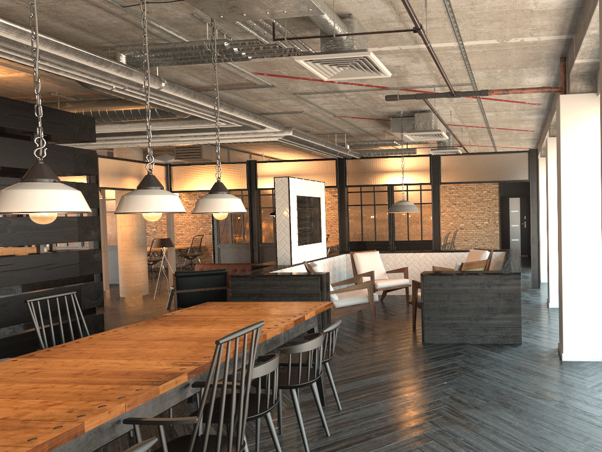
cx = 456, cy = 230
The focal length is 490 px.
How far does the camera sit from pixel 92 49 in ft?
14.8

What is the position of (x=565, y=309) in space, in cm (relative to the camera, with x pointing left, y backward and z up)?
(-111, -494, -79)

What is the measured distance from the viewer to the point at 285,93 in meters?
6.24

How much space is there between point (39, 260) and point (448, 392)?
4.47 metres

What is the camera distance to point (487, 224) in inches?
574

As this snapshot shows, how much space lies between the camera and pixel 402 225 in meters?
11.1

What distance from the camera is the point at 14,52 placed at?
11.4ft

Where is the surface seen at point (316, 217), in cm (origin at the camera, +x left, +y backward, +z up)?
(230, -807, 22)

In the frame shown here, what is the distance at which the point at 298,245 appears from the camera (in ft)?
24.2

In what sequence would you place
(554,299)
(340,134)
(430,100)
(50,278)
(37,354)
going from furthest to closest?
(340,134), (554,299), (430,100), (50,278), (37,354)

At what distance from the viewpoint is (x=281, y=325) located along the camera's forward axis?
3.28 meters

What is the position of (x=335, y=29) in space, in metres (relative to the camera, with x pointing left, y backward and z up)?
(0.90, -3.64, 1.50)

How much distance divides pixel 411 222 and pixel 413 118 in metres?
3.59

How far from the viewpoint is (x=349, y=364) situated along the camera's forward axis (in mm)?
5014

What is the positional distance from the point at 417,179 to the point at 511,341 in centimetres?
512

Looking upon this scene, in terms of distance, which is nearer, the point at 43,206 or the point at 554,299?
the point at 43,206

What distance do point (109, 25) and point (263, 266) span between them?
12.8 feet

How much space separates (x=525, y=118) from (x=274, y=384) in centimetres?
659

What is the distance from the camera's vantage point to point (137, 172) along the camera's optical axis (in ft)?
32.0

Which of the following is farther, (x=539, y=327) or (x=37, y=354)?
(x=539, y=327)

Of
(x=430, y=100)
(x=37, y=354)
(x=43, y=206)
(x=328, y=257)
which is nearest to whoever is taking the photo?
(x=43, y=206)

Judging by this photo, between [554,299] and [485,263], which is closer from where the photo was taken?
[485,263]

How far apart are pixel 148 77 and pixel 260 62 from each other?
2331 mm
